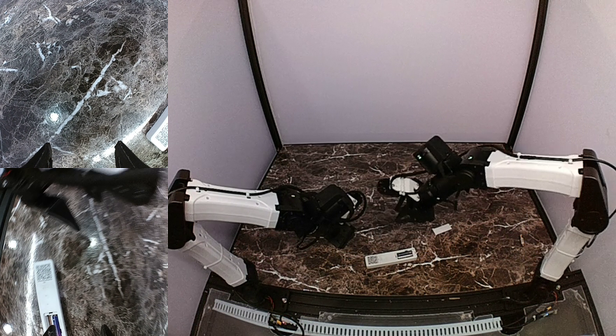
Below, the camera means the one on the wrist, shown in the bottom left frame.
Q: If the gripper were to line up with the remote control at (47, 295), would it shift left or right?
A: Left
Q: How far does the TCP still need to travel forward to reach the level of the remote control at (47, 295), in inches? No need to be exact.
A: Approx. 4 in
